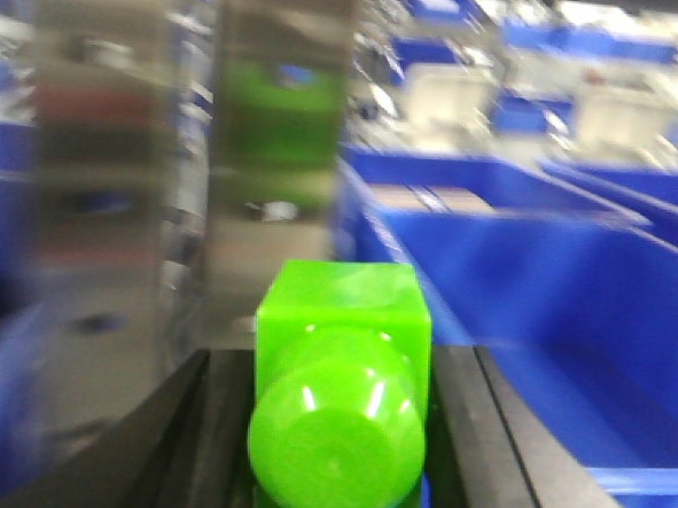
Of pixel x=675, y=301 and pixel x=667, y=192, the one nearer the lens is pixel x=675, y=301.
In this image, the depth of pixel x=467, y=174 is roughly 1.085 meters.
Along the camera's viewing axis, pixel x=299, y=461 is 0.095 meters out.
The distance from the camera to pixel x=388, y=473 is 0.096 meters.
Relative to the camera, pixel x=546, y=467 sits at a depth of 0.083 meters.
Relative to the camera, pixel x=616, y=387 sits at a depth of 0.613 meters.
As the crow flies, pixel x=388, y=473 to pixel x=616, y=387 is 0.599 meters.
